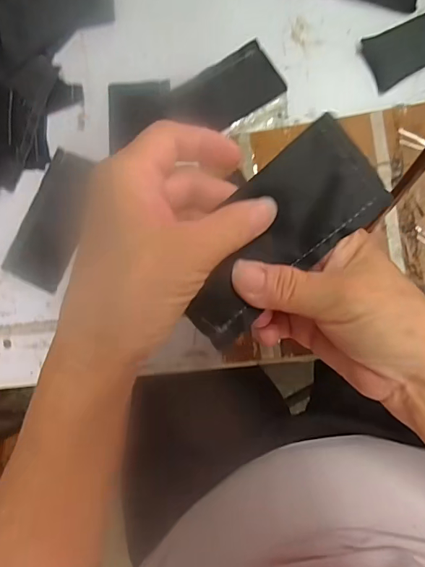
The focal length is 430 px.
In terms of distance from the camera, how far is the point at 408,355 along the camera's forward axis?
19.3 cm

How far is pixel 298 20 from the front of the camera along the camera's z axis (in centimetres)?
35.2

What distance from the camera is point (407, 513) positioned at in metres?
0.279

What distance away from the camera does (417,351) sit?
193 mm

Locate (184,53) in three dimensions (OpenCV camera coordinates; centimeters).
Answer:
(-2.4, -19.6, 36.6)

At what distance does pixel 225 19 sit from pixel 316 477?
14.75 inches

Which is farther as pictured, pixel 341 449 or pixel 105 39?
pixel 105 39

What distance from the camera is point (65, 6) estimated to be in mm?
376

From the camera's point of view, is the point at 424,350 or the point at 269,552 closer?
the point at 424,350

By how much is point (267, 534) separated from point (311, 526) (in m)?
0.030

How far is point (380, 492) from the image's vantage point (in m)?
0.295

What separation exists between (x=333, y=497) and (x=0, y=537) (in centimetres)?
21.2

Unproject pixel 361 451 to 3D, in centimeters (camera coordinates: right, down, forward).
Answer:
(11.5, 13.0, 33.3)

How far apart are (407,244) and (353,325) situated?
156 mm

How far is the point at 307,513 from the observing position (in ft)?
0.968

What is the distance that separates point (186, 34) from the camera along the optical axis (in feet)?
1.204

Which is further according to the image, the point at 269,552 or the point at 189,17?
the point at 189,17

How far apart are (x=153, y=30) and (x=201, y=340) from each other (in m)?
0.269

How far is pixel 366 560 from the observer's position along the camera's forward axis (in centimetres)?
24.9

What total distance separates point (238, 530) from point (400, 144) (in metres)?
0.304

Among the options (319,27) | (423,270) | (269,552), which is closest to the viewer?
(269,552)

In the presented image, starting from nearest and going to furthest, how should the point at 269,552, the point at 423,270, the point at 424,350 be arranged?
the point at 424,350, the point at 269,552, the point at 423,270

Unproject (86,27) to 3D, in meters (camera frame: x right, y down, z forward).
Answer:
(-0.111, -0.224, 0.378)
